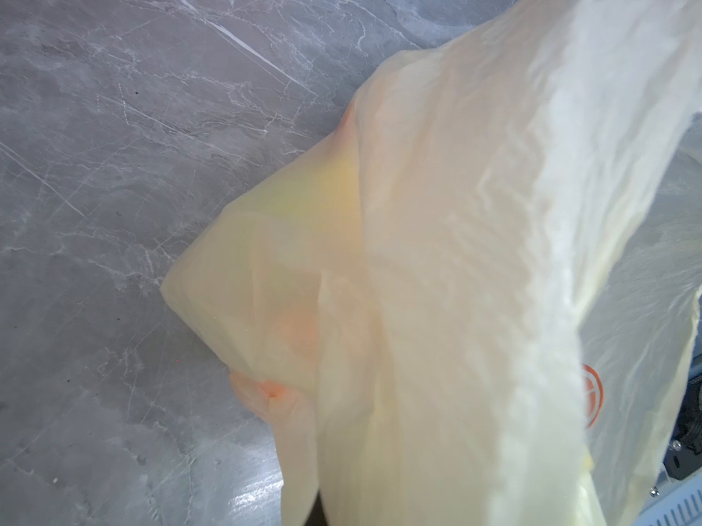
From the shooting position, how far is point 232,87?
0.991 ft

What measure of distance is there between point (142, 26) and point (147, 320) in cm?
27.3

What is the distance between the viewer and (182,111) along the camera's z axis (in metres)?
0.287

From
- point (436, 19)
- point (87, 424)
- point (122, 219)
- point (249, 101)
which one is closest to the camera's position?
point (87, 424)

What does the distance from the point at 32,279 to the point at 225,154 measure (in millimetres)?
176

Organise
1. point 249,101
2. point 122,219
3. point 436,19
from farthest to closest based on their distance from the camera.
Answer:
1. point 436,19
2. point 249,101
3. point 122,219

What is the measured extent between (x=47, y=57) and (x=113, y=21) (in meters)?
0.067

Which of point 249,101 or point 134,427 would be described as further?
point 249,101

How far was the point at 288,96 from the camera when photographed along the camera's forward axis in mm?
312

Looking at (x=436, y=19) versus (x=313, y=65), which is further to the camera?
(x=436, y=19)

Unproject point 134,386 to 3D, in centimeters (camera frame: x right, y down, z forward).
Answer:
(-17.0, 9.1, 23.8)

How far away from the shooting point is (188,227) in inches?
10.57

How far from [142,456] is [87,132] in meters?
0.261

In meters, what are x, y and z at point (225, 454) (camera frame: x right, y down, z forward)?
(-0.099, 0.143, 0.241)

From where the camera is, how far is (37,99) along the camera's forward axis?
265mm

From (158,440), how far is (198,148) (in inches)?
9.26

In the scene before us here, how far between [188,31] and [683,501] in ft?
2.294

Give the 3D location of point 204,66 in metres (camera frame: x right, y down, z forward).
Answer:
(-0.149, -0.187, 0.301)

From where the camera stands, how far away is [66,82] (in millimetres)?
273

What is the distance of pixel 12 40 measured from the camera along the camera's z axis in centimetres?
27.1

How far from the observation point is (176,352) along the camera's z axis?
0.248 m

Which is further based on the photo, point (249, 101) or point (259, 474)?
point (249, 101)

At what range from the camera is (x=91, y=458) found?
0.225 metres
